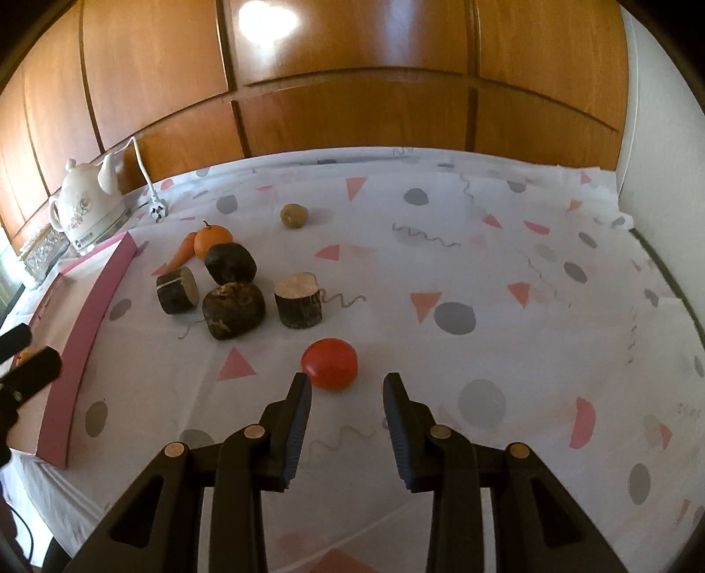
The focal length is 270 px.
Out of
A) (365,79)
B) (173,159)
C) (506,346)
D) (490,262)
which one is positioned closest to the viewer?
(506,346)

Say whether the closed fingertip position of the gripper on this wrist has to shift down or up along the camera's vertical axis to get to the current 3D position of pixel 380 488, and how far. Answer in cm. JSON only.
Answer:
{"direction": "down", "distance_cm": 5.0}

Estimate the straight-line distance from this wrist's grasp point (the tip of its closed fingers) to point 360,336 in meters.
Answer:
0.047

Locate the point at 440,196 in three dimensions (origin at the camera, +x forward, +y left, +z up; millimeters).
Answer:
(285, -111, 128)

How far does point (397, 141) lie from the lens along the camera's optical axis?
37.9 cm

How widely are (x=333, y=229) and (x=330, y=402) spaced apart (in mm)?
175

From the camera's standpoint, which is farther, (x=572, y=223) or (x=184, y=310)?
(x=572, y=223)

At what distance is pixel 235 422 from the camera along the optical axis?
13.5 centimetres

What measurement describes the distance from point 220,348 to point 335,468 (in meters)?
0.111

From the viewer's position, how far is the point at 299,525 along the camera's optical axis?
9.6 centimetres

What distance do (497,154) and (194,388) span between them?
0.527 m

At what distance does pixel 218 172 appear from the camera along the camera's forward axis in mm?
391

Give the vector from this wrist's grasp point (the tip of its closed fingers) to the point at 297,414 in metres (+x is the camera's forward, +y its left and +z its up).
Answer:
(-0.041, 0.018, -0.001)

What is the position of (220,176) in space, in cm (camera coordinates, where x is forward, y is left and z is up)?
(39.6, 21.7, 22.6)

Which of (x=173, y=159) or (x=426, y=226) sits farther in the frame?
(x=173, y=159)

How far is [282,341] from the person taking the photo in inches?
6.86

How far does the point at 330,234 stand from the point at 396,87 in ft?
0.952

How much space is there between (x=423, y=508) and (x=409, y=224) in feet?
0.789

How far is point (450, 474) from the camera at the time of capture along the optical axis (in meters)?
0.057

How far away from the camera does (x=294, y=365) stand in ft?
0.529

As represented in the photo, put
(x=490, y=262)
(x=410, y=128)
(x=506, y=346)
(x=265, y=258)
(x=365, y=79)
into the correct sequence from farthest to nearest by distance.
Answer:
(x=410, y=128), (x=365, y=79), (x=265, y=258), (x=490, y=262), (x=506, y=346)

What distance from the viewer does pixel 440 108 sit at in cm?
32.7

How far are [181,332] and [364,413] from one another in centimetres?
15.0

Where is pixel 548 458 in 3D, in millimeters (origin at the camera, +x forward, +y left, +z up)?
(102, -113, -85)

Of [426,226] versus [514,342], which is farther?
[426,226]

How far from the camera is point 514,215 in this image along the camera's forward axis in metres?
0.266

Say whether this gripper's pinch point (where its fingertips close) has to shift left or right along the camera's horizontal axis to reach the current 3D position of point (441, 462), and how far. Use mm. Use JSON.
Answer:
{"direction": "right", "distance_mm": 26}
